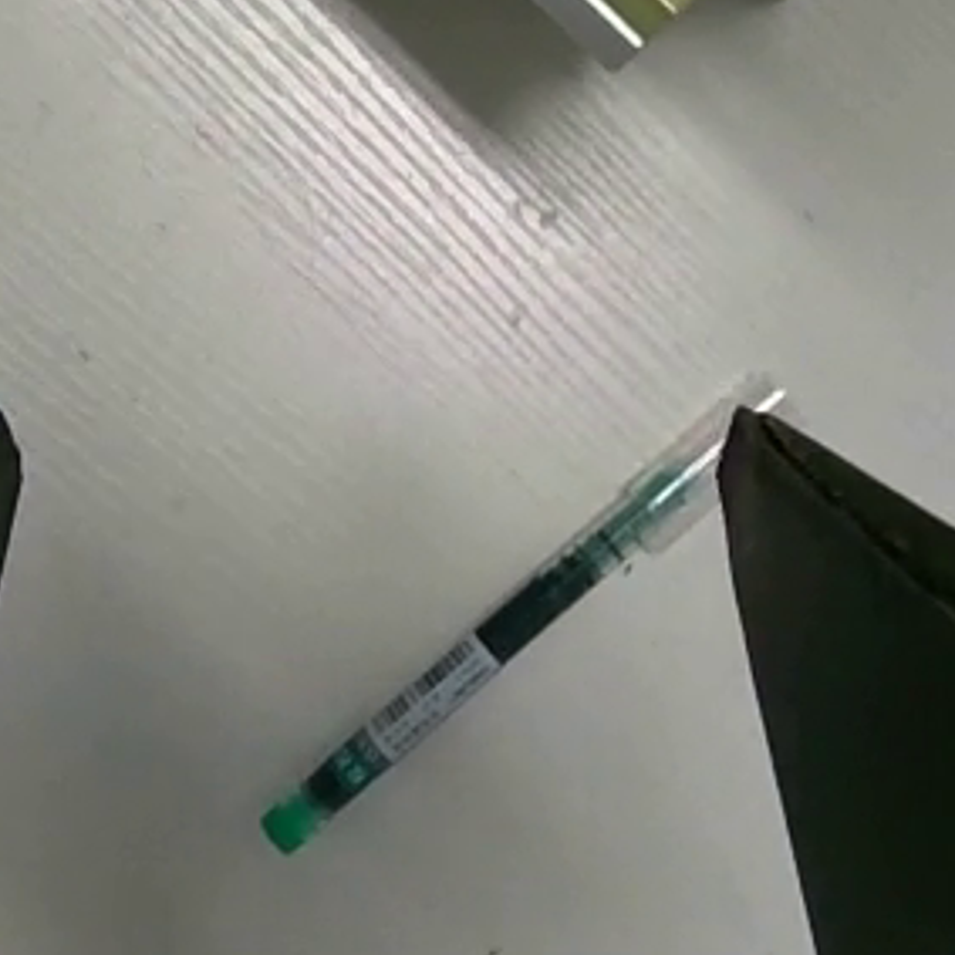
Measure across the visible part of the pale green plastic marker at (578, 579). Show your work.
Real span ≈ 14.1 cm
Endpoints: (282, 848), (782, 395)
Span in the image = sqrt((782 - 282)^2 + (848 - 395)^2) = 675 px
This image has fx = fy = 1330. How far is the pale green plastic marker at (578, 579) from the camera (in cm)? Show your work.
Distance from the camera = focal length * real span / span in the image = 1330 * 14.1 / 675 = 27.8 cm
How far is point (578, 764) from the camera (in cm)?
28.1
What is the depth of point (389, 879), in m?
0.277
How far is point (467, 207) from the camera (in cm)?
28.4
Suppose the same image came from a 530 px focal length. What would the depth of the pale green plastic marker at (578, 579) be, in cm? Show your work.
Distance from the camera = focal length * real span / span in the image = 530 * 14.1 / 675 = 11.1 cm
